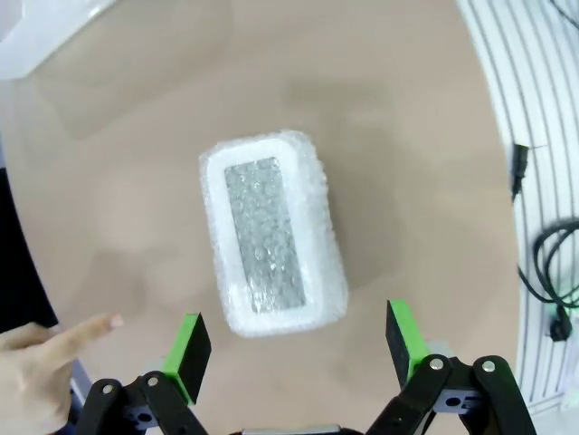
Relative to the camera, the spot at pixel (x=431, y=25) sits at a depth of 9 in.
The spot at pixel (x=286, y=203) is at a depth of 9 in.
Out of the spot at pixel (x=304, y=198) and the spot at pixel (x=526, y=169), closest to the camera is the spot at pixel (x=304, y=198).
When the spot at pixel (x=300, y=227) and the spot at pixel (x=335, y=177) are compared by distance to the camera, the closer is the spot at pixel (x=300, y=227).
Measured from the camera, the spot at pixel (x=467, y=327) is 11 in away.
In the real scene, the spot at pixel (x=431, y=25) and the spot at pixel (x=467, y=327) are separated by 11 in, point to point.
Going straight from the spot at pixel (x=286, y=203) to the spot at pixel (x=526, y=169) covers 14 in.
